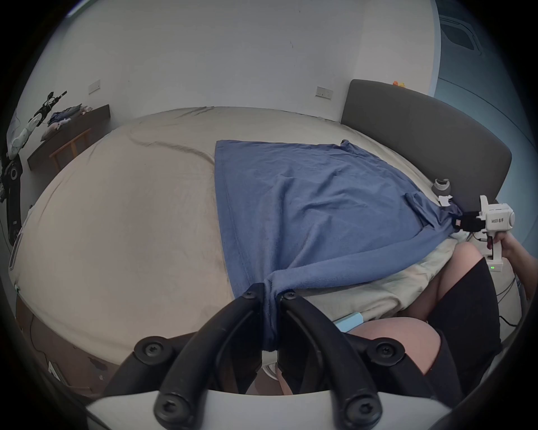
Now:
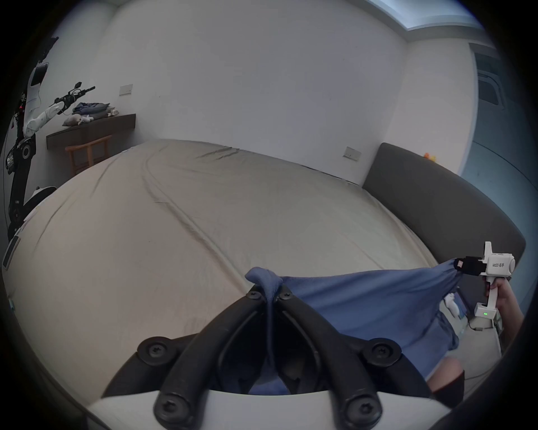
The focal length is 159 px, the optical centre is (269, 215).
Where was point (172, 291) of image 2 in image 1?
[167, 182]
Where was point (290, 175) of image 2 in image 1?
[266, 115]
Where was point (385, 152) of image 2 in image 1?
[357, 87]
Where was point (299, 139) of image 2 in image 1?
[269, 86]
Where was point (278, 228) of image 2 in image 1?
[258, 140]
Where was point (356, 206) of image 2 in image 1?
[333, 131]
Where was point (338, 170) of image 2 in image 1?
[313, 110]
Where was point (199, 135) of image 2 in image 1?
[173, 103]
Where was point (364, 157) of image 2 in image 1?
[336, 95]
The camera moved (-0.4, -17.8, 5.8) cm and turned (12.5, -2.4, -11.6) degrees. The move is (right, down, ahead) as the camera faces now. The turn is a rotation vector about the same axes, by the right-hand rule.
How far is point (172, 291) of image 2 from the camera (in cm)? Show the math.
Match in image 1: (167, 182)
Lens distortion: too large to triangulate
Depth by eye: about 23.3 cm
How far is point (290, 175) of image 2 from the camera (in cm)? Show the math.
Match in image 1: (266, 115)
Lens distortion: too large to triangulate
Depth by eye: about 95.6 cm
